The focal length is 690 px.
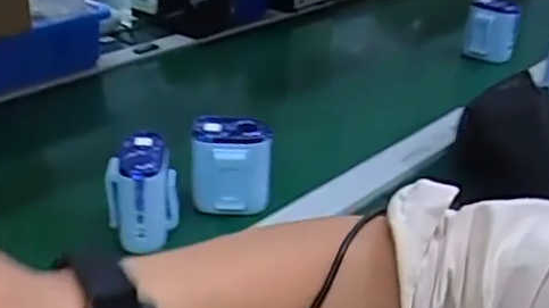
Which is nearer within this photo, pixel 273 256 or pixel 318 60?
pixel 273 256

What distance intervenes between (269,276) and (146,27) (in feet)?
2.589

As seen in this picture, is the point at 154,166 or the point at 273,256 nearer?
the point at 273,256

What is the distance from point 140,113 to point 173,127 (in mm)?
51

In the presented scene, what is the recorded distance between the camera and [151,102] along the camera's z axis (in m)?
0.964

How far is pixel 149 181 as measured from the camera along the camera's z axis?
53.9 cm

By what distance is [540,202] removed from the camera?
1.234ft

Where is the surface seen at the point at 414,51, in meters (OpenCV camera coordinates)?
(0.267, -0.196, 1.349)

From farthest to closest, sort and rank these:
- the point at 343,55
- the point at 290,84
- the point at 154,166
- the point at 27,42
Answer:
the point at 343,55
the point at 290,84
the point at 27,42
the point at 154,166

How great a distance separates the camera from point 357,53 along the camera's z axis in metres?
1.272

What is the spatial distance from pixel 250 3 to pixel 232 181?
0.624 meters

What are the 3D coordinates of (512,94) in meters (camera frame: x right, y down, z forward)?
(0.238, -0.059, 0.713)

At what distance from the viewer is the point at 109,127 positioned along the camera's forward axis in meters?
0.907

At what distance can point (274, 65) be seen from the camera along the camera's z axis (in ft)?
3.690

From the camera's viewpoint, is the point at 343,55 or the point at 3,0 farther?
the point at 343,55

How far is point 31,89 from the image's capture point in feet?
2.775

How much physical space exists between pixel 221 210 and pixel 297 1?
64.7 cm

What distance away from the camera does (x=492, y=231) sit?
1.207 feet

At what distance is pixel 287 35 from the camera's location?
3.826ft

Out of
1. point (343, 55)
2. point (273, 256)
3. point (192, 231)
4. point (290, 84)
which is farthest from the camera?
point (343, 55)

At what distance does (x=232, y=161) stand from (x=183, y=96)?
0.436 meters

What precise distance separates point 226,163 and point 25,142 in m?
0.354

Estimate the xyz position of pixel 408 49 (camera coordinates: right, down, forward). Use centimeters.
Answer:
(25.8, -20.2, 135.9)
